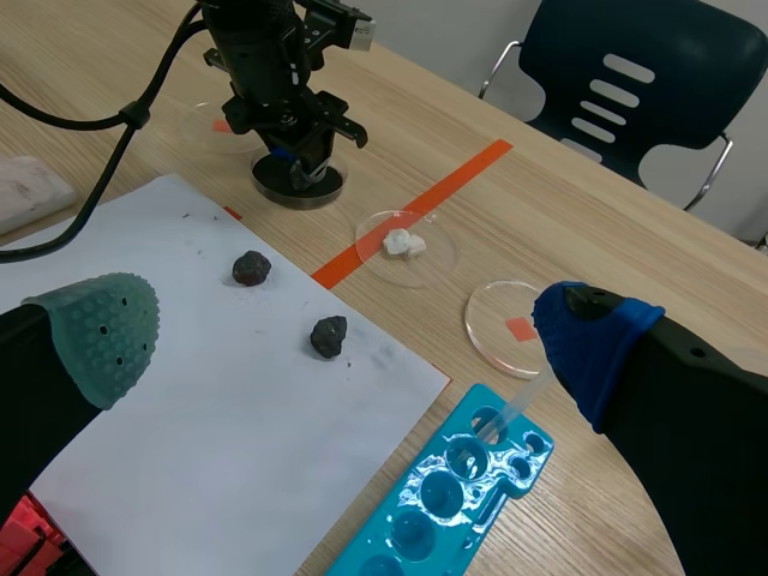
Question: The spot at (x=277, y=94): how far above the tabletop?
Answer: Approx. 108 millimetres.

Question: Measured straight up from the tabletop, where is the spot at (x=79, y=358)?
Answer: Approx. 204 millimetres.

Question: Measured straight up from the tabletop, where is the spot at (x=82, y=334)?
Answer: Approx. 207 millimetres.

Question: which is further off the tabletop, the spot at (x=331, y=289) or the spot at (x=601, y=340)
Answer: The spot at (x=601, y=340).

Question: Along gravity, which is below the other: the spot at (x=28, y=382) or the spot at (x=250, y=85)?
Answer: The spot at (x=250, y=85).

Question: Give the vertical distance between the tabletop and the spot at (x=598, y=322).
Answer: Approx. 221 millimetres.

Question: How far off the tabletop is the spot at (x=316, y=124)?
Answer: Approx. 86 millimetres.

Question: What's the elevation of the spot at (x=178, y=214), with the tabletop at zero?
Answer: Approx. 0 millimetres.

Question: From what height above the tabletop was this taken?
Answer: Approx. 286 millimetres.

